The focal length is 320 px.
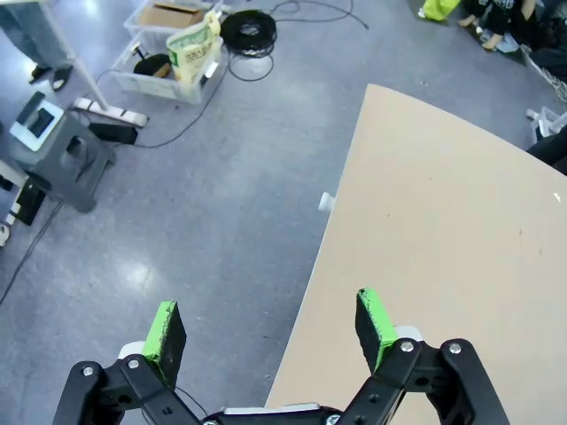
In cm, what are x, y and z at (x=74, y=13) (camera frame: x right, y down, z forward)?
(-185.1, -185.2, 183.6)

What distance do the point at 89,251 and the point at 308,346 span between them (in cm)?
140.0

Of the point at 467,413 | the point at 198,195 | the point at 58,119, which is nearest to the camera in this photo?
the point at 467,413

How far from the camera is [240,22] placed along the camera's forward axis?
1.688m

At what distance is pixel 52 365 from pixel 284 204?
1433mm

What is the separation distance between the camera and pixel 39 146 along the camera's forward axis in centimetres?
93.1

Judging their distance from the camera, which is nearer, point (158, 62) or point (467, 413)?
point (467, 413)

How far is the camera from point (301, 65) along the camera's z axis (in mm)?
1673

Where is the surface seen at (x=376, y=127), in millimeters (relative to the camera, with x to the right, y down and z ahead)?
(135, -158, 472)

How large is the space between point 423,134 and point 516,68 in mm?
2333

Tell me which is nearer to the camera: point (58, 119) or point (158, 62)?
point (58, 119)

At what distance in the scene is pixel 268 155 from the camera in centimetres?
150.4

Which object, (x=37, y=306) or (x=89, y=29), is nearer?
(x=37, y=306)

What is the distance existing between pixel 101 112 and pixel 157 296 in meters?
1.055

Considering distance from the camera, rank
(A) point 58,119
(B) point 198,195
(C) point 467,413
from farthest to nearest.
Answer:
(B) point 198,195 > (A) point 58,119 > (C) point 467,413

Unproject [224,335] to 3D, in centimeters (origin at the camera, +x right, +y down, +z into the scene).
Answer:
(-27.3, 44.5, 126.7)

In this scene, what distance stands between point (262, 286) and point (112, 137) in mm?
1097

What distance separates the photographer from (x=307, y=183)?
57.76 inches

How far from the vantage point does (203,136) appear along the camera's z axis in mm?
1524

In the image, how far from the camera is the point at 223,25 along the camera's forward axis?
5.373 feet

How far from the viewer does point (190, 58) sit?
4.290 ft

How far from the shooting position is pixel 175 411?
2.83 inches

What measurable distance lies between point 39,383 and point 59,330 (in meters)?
0.352
